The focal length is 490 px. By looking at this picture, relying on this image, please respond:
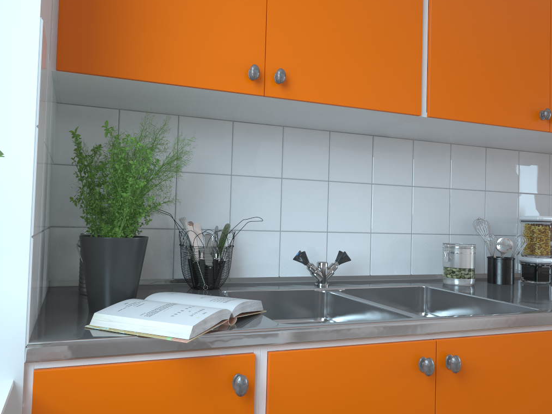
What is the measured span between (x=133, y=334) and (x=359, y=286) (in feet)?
3.07

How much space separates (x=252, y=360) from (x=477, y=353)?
0.57 m

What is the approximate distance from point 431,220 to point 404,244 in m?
0.16

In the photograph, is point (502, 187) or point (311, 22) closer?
point (311, 22)

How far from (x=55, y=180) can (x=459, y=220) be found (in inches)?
60.4

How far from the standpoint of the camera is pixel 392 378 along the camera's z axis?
108 cm

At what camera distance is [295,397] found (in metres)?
0.99

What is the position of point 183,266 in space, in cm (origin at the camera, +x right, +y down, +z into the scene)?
(-30, 19, 157)

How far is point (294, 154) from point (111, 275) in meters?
0.88

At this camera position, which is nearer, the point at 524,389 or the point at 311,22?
the point at 524,389

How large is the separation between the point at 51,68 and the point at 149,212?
1.48ft

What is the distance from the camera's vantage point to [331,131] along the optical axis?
70.7 inches

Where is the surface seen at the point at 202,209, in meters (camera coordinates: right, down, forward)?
(-0.24, 0.01, 1.60)

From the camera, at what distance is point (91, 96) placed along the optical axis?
1.35m

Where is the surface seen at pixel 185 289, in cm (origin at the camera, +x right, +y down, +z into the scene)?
(-27, 25, 145)

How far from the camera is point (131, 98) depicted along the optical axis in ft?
4.49

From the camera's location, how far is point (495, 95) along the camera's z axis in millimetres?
1622

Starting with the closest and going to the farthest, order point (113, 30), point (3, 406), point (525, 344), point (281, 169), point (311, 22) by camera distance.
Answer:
point (3, 406) → point (113, 30) → point (525, 344) → point (311, 22) → point (281, 169)

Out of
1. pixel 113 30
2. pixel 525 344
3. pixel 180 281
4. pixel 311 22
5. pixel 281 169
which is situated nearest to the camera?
pixel 113 30

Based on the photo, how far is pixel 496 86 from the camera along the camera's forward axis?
162cm

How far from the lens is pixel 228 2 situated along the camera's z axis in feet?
4.16

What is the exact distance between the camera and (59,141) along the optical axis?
4.70ft

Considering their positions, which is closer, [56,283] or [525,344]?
[525,344]
